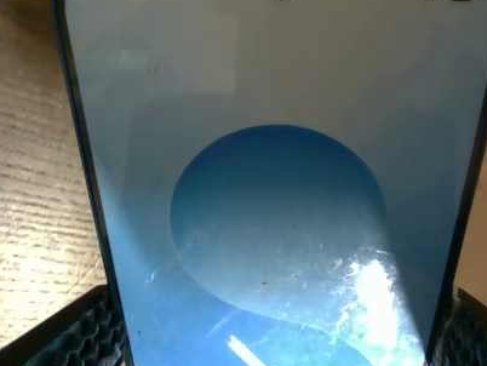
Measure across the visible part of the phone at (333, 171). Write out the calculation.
Real span ≈ 7.5 cm
Edge pixels: (85, 171), (477, 171)
Apparent span = 477 - 85 = 392 px
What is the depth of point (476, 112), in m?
0.070
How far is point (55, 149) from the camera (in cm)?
13.0
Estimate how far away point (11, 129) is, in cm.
12.2
